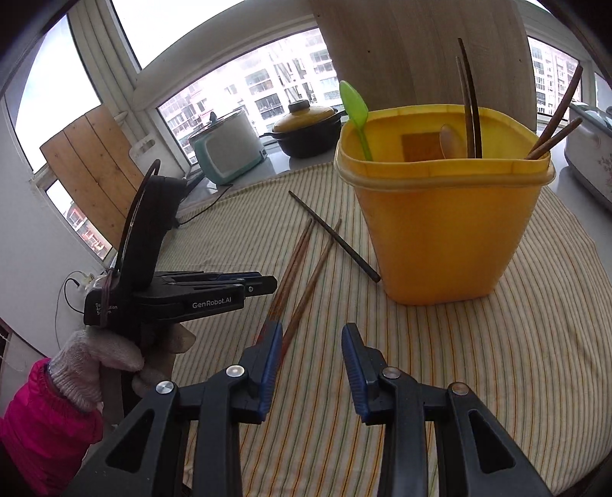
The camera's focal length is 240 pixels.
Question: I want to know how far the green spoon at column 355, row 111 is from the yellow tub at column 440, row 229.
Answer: 11.0cm.

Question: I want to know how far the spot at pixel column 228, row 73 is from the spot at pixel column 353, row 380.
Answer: 77.4cm.

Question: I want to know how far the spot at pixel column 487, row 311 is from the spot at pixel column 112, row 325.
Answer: 29.3cm.

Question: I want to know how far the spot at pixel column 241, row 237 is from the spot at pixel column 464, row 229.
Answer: 30.8cm.

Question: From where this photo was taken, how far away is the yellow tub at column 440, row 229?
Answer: 11.3cm.

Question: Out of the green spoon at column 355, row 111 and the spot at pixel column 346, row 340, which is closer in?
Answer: The spot at pixel column 346, row 340.

